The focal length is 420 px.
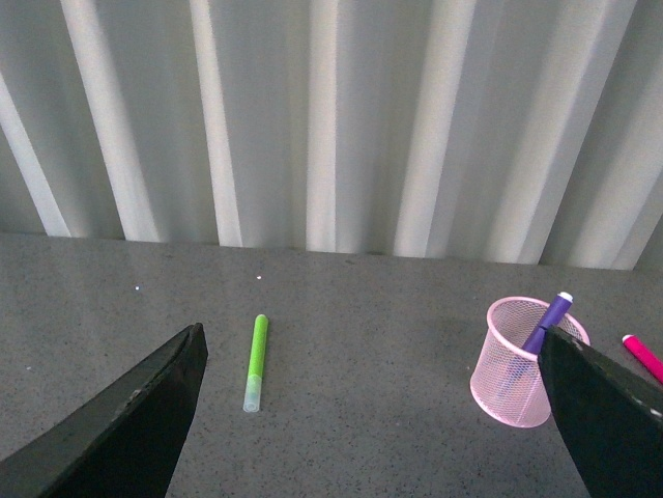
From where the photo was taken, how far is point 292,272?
0.624m

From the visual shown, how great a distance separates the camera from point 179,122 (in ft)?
2.017

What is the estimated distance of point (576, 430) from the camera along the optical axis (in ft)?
0.282

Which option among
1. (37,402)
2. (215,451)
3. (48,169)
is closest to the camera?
(215,451)

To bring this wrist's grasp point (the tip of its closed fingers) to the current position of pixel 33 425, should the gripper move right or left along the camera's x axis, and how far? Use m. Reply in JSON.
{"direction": "left", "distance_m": 0.288}

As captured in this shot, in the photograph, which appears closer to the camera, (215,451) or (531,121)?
(215,451)

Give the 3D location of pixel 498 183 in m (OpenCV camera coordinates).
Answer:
(0.263, -0.113, 0.648)

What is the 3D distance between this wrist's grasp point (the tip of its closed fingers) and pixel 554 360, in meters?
0.043

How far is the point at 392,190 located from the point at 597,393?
0.594 meters

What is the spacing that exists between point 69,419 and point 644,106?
0.708 m

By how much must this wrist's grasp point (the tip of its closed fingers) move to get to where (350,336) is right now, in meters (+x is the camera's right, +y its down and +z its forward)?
(0.015, 0.078, 0.405)

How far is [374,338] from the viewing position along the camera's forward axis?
0.507 metres

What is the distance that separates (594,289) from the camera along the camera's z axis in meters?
0.625

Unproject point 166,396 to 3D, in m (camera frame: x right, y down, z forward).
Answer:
(-0.032, 0.027, 0.079)

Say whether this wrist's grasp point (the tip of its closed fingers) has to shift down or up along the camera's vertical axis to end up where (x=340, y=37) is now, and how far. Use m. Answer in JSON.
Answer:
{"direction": "up", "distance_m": 0.282}

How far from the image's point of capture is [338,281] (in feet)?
1.994

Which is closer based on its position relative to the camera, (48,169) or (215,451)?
(215,451)

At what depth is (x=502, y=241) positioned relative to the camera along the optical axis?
679 mm

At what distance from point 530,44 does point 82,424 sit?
632mm

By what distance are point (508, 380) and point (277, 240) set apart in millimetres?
437

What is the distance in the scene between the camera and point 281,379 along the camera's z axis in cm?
44.5

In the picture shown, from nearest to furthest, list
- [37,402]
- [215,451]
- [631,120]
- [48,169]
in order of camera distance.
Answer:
1. [215,451]
2. [37,402]
3. [631,120]
4. [48,169]

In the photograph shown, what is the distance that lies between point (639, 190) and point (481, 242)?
23.4 centimetres

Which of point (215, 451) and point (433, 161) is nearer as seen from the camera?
point (215, 451)

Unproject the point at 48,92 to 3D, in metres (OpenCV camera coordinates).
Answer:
(-0.399, -0.228, 0.576)

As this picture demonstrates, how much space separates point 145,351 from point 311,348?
0.624 ft

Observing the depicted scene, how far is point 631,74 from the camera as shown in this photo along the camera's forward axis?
546 mm
